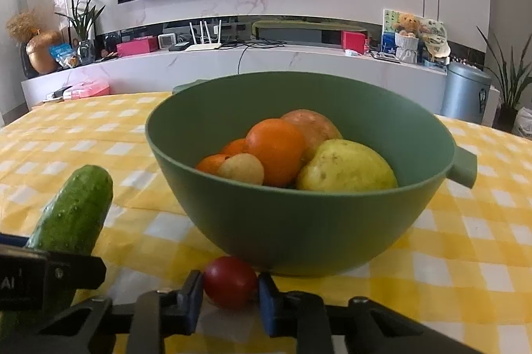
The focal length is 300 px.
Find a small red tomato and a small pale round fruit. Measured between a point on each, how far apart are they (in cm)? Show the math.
Small red tomato: at (229, 281), depth ≈ 13.6 cm
Small pale round fruit: at (241, 168), depth ≈ 16.3 cm
Gap across the image ≈ 5.6 cm
Depth gap = 16.3 - 13.6 = 2.7 cm
Distance = √(gap across the image² + depth gap²) = √(5.6² + 2.7²) = 6.2 cm
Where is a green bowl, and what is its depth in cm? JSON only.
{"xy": [315, 234], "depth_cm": 12.1}
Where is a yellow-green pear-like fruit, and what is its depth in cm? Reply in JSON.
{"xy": [346, 167], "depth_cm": 15.6}
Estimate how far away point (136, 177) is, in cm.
27.5
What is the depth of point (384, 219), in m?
0.114
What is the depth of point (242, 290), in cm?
13.6
